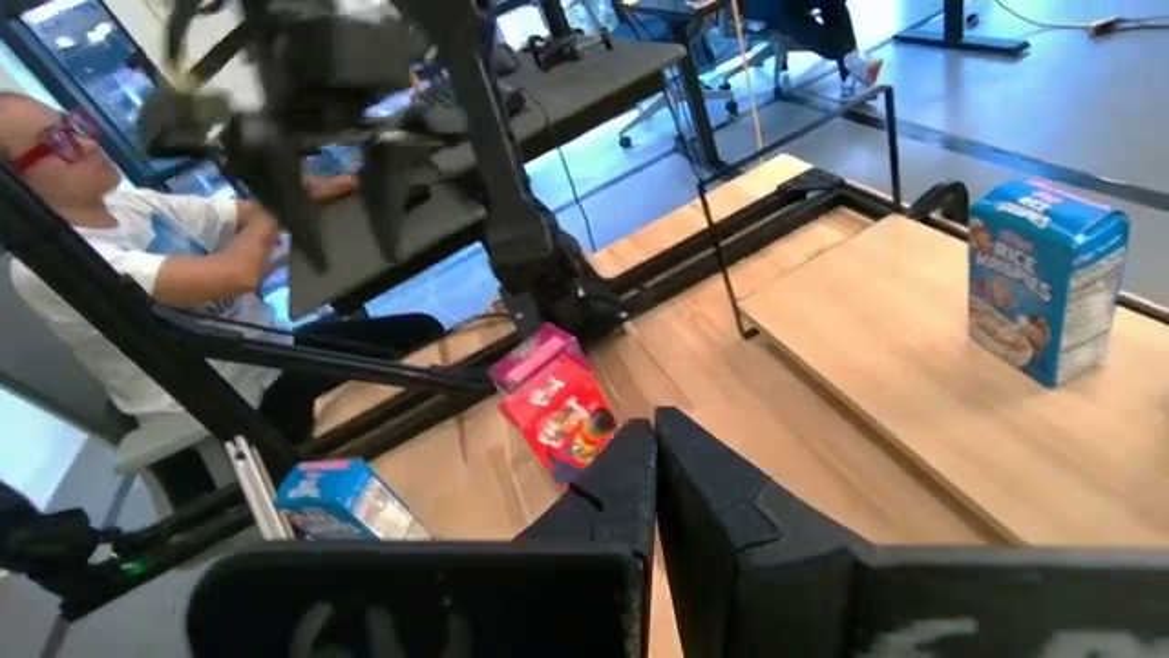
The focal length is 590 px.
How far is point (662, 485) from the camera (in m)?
0.088
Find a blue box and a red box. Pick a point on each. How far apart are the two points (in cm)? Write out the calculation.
Blue box: pixel (1049, 238), depth ≈ 34.8 cm
Red box: pixel (558, 412), depth ≈ 48.1 cm
Difference across the image ≈ 32.3 cm
Depth difference = 48.1 − 34.8 = 13.3 cm
Distance = √(difference across the image² + depth difference²) = √(32.3² + 13.3²) = 34.9 cm
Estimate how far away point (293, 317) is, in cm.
90.9
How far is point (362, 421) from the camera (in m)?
0.718
